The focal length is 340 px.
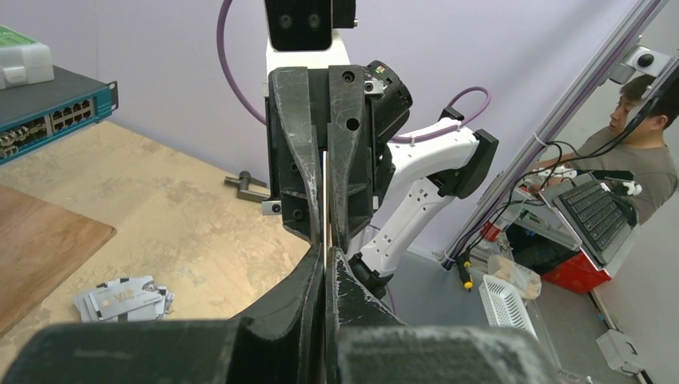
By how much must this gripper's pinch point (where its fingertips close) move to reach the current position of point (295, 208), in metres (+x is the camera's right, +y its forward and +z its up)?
(-0.022, 0.064, 0.016)

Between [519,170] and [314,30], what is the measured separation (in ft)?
2.321

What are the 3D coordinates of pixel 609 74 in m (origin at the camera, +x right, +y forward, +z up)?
(0.519, 0.667, 0.237)

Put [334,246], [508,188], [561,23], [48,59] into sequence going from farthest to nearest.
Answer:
[508,188], [561,23], [48,59], [334,246]

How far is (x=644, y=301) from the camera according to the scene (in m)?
2.351

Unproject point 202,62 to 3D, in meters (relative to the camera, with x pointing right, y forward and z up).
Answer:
(-0.334, 0.805, 0.312)

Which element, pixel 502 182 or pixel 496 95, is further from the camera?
pixel 502 182

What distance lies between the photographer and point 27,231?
1.931ft

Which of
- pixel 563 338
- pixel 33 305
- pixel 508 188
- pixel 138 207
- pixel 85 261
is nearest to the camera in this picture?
pixel 33 305

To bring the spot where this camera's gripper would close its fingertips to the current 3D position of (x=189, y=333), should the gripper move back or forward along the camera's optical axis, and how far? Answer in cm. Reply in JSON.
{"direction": "back", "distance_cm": 11.6}

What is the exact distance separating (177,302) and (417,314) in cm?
50.9

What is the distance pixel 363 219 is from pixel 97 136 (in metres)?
0.912

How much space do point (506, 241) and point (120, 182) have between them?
46.13 inches

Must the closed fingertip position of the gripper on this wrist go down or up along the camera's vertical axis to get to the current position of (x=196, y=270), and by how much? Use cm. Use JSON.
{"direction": "down", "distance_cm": 12.4}

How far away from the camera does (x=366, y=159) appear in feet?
0.720

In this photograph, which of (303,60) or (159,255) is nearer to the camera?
(303,60)

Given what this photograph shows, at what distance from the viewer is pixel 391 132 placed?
334 mm

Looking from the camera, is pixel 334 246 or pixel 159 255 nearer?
pixel 334 246

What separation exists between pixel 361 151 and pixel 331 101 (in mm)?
36

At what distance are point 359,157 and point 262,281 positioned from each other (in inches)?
22.14

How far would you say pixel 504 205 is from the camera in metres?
0.865

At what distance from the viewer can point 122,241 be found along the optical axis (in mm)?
656

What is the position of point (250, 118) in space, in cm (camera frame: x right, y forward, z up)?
(-23.8, 86.4, 19.2)

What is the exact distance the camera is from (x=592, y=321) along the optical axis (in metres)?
2.519

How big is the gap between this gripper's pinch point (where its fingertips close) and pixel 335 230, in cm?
1.0

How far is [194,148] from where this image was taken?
3.075ft

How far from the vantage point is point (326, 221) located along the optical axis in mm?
154
